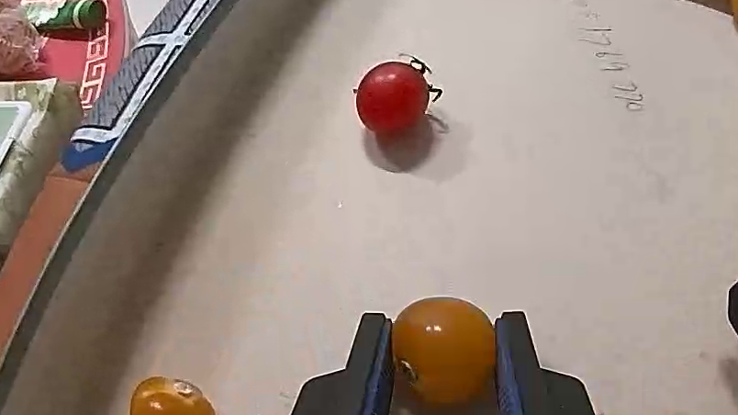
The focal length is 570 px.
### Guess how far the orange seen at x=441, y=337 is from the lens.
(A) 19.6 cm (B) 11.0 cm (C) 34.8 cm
B

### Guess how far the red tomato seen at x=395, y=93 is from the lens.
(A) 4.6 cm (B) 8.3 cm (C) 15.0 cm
C

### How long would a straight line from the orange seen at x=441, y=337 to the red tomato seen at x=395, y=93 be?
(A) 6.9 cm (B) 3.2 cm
A

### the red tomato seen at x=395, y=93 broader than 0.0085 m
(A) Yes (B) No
A

